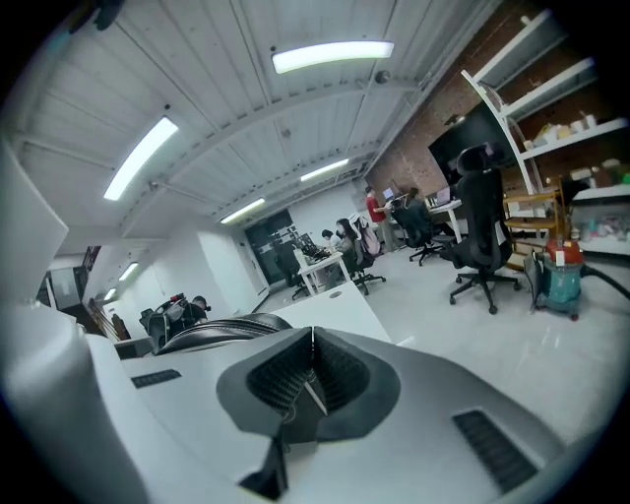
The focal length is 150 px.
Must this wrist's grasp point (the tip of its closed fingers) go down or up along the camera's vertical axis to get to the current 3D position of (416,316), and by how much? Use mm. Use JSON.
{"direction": "down", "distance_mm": 498}

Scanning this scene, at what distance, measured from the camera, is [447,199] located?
6.101ft

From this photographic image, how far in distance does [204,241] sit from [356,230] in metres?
3.134

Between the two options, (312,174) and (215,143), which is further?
(312,174)

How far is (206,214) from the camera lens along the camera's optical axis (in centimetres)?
308.4

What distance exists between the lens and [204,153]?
4.420 ft

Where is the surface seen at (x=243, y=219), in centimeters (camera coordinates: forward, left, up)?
(427.9, 223.4, 118.1)

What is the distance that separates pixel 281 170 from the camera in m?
2.992

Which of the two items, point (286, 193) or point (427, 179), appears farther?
point (286, 193)

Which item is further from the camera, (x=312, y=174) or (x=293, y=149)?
(x=312, y=174)

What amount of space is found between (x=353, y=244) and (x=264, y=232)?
3341mm

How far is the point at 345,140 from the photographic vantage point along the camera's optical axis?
267.6cm

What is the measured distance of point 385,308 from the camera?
1.514 m

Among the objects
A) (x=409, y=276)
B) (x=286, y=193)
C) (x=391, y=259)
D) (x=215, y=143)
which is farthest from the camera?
(x=286, y=193)

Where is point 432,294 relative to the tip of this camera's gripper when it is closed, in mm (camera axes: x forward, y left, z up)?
(1185, -1243, -348)

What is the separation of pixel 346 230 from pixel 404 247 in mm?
2106

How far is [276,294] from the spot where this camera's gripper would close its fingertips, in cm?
463.4

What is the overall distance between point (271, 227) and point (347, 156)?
299.7 cm

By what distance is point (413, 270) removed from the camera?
2004mm

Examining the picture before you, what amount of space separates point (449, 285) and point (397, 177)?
308.0cm

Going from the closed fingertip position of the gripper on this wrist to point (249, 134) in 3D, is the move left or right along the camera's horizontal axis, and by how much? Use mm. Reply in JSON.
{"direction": "left", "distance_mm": 935}

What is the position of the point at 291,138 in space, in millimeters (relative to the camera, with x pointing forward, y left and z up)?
(2112, 397, 2026)

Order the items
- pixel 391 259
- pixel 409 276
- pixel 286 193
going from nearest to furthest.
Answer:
pixel 409 276
pixel 391 259
pixel 286 193

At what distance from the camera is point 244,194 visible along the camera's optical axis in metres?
3.253

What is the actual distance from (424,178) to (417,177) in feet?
0.618

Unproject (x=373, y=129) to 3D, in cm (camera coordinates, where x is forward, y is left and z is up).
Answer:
(251.5, -127.7, 278.7)

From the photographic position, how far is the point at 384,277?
90.34 inches
